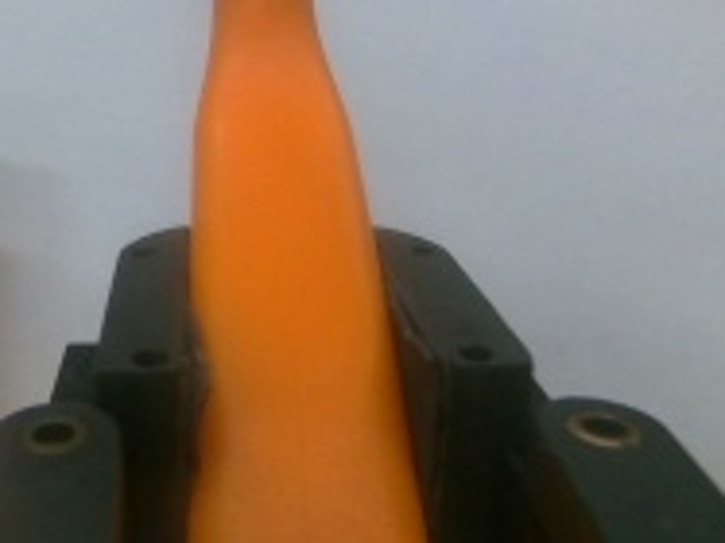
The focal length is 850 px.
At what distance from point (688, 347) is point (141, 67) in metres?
0.198

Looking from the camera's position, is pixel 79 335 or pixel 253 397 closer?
pixel 253 397

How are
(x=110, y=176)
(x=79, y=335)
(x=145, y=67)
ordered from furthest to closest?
(x=145, y=67) → (x=110, y=176) → (x=79, y=335)

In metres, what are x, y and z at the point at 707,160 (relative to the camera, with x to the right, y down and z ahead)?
(0.098, -0.032, 0.267)

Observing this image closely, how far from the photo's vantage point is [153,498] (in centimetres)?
7.7

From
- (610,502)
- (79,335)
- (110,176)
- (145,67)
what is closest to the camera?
(610,502)

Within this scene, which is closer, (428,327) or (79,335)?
(428,327)

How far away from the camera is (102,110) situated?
0.916 feet

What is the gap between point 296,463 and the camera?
0.079 m

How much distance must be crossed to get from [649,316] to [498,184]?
0.058m

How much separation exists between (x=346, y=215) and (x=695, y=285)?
15.9 centimetres

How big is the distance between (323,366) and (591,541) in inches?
1.21

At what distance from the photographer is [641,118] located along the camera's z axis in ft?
0.917

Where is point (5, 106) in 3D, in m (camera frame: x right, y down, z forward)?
(-0.127, -0.059, 0.281)

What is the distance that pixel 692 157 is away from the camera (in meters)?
0.267

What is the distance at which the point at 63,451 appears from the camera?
6.6cm

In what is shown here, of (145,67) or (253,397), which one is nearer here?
(253,397)

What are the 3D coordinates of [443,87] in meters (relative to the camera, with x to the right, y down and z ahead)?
(0.026, -0.062, 0.290)

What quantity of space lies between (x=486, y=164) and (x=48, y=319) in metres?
0.136

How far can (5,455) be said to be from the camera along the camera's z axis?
65mm

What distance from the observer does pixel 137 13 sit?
0.323 metres

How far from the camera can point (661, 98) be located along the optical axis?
287mm
